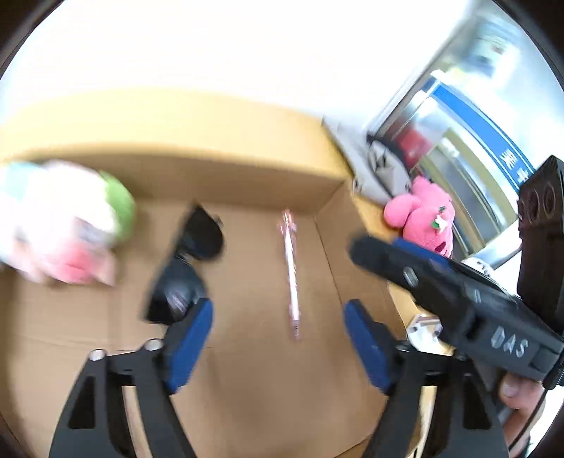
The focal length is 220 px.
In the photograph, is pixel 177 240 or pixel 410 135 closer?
pixel 177 240

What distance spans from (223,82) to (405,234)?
25.89 inches

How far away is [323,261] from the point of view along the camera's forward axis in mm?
300

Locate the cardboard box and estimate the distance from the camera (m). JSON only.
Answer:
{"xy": [246, 183], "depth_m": 0.273}

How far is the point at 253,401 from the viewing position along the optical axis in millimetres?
166

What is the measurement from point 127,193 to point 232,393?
215 mm

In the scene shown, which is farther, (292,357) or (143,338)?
(292,357)

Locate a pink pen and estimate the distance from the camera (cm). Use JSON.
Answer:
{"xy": [292, 278], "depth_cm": 25.3}

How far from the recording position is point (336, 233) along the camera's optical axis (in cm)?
29.3

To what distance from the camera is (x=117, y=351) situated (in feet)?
0.453

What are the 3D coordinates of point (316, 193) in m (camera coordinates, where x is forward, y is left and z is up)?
(0.310, -0.054, 0.073)

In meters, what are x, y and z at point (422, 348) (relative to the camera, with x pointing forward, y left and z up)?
(0.285, -0.252, -0.185)

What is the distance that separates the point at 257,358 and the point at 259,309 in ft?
0.177

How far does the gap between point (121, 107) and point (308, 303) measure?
57.2cm

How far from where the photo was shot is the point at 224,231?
0.260 meters

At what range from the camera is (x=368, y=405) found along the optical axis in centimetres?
19.9

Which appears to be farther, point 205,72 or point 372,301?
point 205,72

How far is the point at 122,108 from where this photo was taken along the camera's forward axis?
329 millimetres

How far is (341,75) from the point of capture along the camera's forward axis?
552 millimetres

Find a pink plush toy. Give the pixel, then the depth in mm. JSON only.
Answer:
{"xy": [423, 218], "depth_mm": 368}
